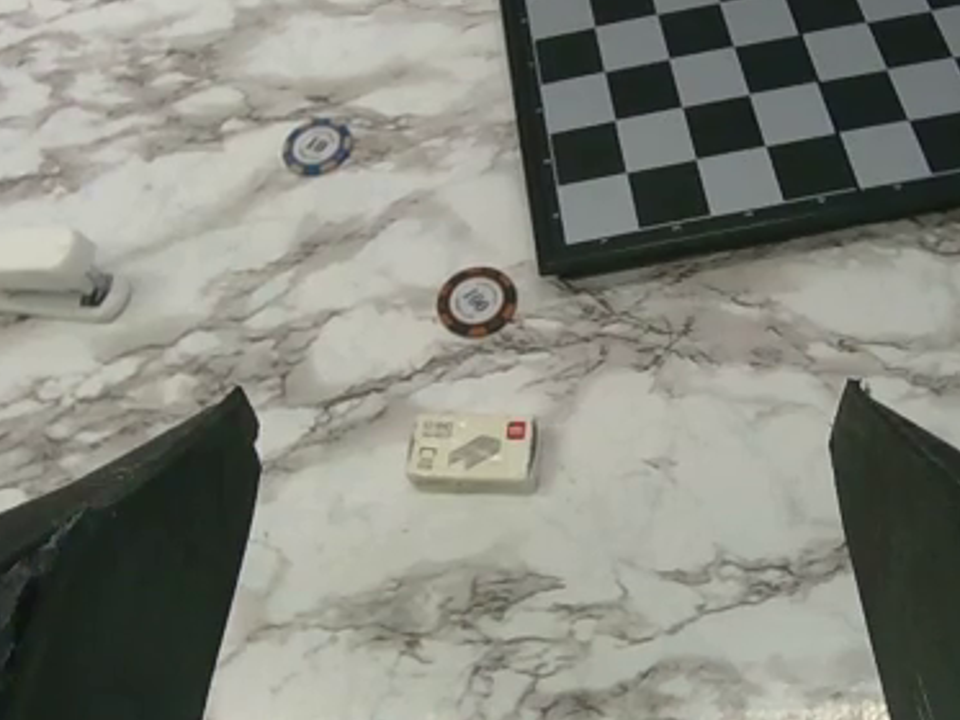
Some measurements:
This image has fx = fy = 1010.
Query: How long do you think the small white box at [469, 451] is? Measure in inches.
Result: I'd guess 2.3 inches.
Query: Grasp planning: width of the red-rimmed chip at [480, 297]? Measure in inches.
Result: Close to 1.5 inches.
Query: For the small white box at [469, 451], is its width over 2.8 inches? True or false?
Result: False.
Query: I want to know how far the red-rimmed chip at [480, 297] is from the camera. Measure in inches.
Result: It's about 19.8 inches away.
